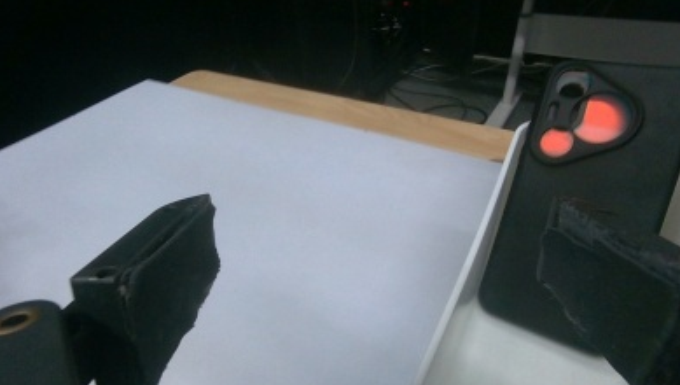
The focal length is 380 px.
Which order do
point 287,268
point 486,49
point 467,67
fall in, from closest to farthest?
point 287,268 < point 467,67 < point 486,49

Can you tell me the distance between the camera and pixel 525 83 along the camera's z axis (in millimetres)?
1823

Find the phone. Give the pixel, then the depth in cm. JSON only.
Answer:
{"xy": [600, 184], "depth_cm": 21.4}

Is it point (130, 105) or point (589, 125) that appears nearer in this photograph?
point (589, 125)

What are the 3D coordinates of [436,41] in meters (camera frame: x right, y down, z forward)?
(0.475, -0.746, 1.873)

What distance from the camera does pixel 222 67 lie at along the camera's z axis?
5.171ft

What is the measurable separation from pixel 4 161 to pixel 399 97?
63.21 inches

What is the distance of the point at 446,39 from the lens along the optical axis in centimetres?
175.8

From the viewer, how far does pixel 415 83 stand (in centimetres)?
192.1

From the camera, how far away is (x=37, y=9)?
3.035ft

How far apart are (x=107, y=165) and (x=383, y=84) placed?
1.564 meters

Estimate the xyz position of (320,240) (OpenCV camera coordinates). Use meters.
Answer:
(-0.016, 0.039, 0.311)

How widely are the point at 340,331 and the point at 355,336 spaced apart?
0.43 inches

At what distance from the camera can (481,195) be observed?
0.337m

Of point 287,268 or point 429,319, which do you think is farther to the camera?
point 287,268

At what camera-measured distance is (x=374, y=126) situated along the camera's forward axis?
0.479 meters

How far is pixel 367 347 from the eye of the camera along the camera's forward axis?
0.782ft

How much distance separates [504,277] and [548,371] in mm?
55
